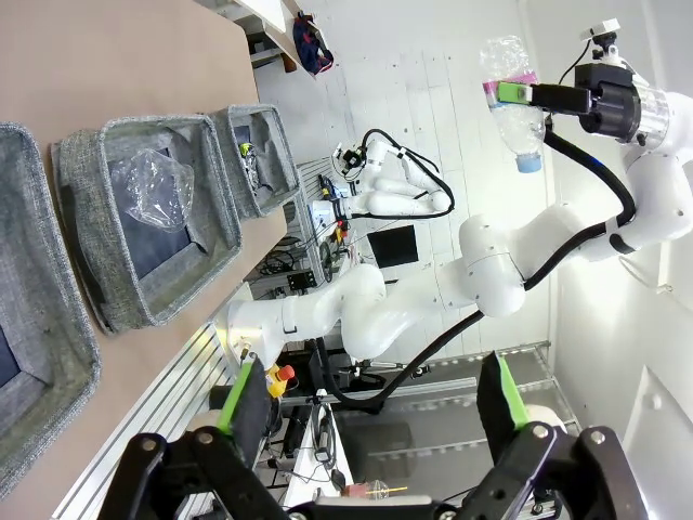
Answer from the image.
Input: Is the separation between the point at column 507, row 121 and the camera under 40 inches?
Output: Yes
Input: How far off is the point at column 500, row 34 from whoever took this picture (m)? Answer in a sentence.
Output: The point at column 500, row 34 appears at a camera distance of 2.792 metres.
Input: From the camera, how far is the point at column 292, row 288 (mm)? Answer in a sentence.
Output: The camera sees the point at column 292, row 288 at a depth of 2140 millimetres.
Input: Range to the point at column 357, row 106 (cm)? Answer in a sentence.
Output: The point at column 357, row 106 lies at roughly 313.2 centimetres from the camera.
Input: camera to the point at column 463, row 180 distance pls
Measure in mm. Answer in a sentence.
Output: From the viewpoint of this photo, the point at column 463, row 180 is 3279 millimetres away.
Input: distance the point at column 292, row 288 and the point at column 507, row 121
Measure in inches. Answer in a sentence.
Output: In the real scene, the point at column 292, row 288 and the point at column 507, row 121 are separated by 71.6 inches, point to point.
